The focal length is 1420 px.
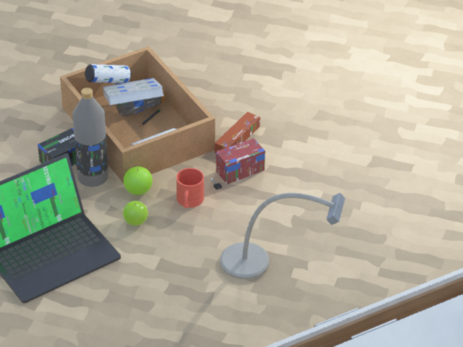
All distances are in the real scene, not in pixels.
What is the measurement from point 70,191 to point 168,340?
54.7cm

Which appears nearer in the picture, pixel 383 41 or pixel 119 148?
pixel 119 148

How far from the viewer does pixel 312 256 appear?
12.591ft

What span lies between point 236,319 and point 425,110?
103.0cm

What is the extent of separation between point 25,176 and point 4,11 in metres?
1.028

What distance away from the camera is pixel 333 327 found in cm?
312.5

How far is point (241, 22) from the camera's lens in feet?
15.208

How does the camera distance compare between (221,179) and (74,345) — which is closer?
(74,345)

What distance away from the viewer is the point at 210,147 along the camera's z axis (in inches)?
163.08

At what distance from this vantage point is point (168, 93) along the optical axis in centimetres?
429.2

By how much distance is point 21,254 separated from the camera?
3810mm

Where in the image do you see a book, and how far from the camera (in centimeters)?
(132, 91), 404.5 centimeters

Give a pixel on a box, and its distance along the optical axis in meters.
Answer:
(239,131), 4.163 meters

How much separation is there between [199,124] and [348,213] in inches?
19.55

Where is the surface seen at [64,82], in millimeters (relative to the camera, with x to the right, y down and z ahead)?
(-492, -268, 4197)

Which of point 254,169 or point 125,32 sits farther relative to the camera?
point 125,32

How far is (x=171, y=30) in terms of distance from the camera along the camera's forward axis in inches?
181.14

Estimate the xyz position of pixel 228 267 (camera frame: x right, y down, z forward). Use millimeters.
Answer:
(-9, 251, 3776)

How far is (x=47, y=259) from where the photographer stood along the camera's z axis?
3.797 m
